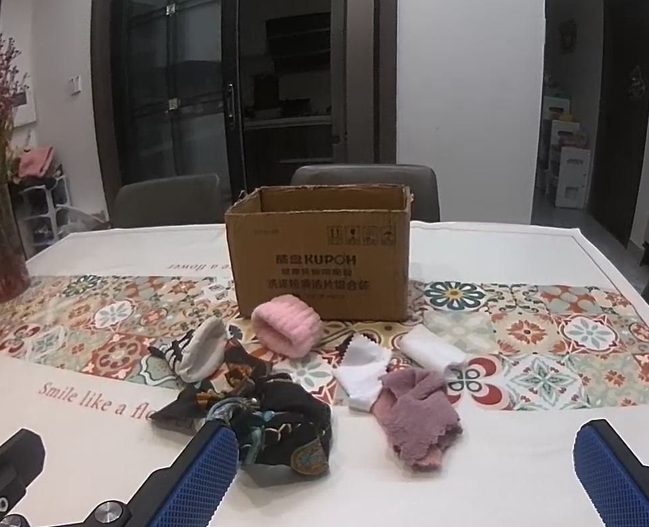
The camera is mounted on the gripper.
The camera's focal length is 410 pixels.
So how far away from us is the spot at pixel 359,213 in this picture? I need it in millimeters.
approximately 479 mm
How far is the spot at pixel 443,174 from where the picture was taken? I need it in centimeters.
approximately 165 cm
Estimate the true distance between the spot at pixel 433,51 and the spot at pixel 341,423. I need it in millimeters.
approximately 1528 mm
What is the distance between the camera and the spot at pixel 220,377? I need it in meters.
approximately 0.46 m
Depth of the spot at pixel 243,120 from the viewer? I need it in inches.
approximately 74 in
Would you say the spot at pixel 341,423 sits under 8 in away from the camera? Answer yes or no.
no
